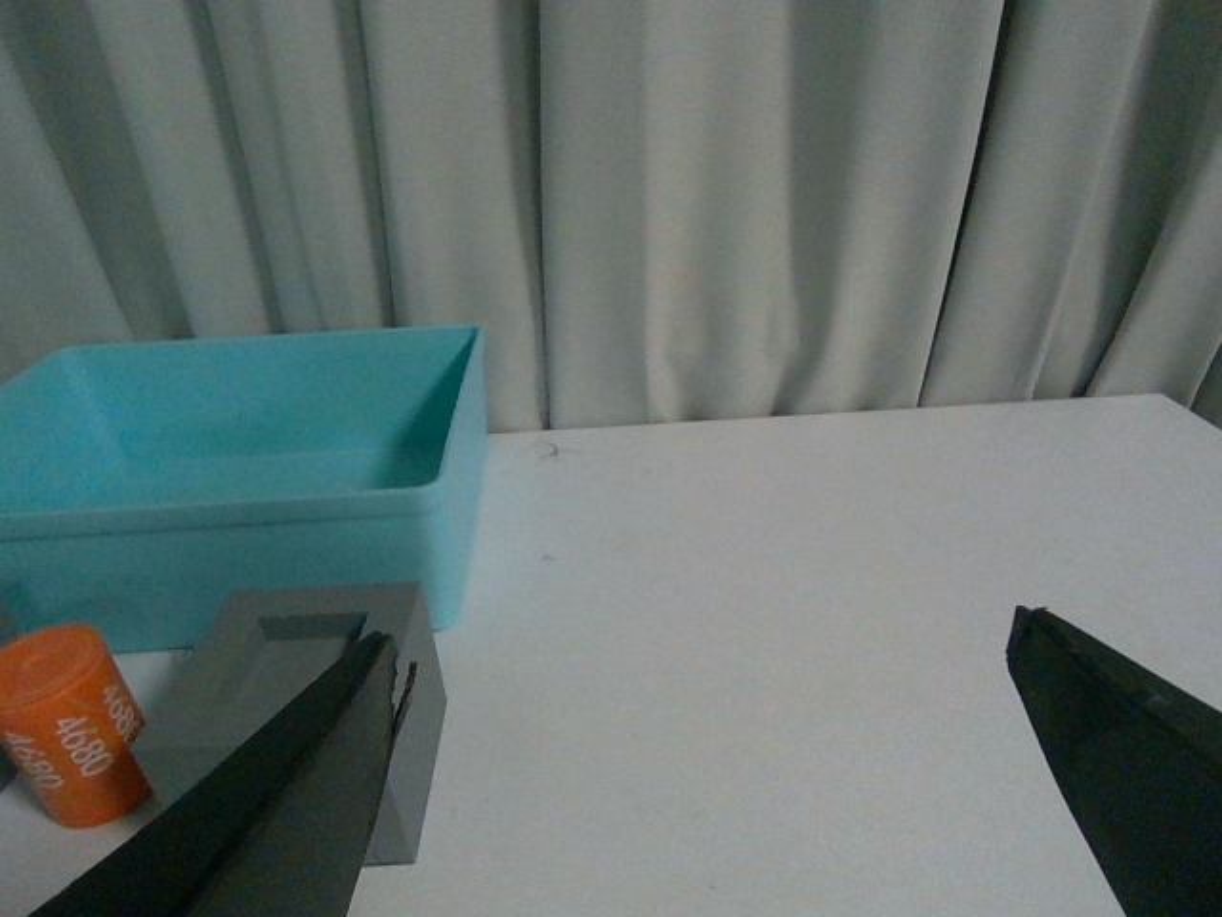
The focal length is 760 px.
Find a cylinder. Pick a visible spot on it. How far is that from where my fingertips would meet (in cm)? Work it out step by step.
Where the fingertips would meet: at (671, 638), depth ≈ 10.0 cm
Cylinder: at (75, 723), depth ≈ 30.8 cm
Ahead = object depth − fingertip depth = 30.8 − 10.0 = 20.8 cm
Right of the fingertips ≈ -22.7 cm
Down from the fingertips ≈ 8.2 cm
Straight-line distance = √(ahead² + right² + down²) = √(20.8² + (-22.7)² + 8.2²) = 31.9 cm
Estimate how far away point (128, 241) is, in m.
0.553
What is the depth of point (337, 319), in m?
0.575
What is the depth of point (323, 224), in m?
0.533
